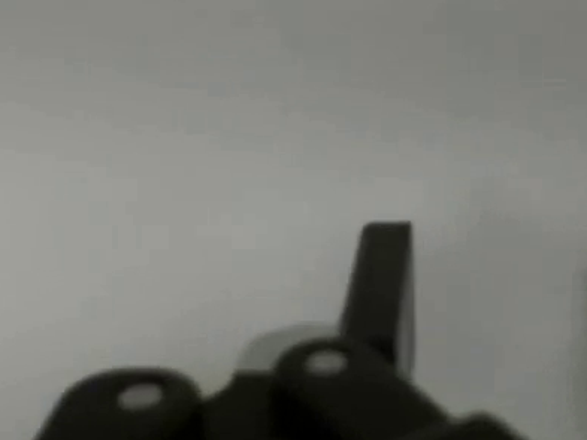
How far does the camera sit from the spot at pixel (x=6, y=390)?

I'd say 9.7 inches.

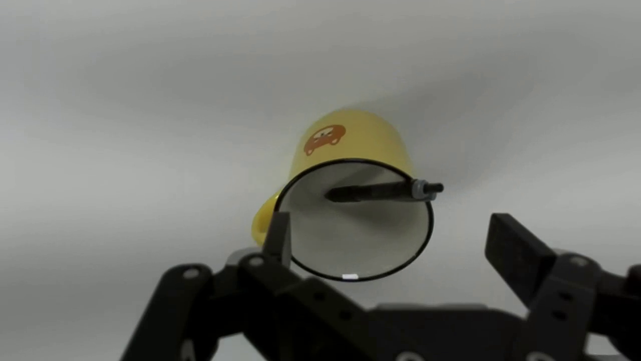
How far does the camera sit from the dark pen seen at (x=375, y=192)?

I'd say 8.8 inches.

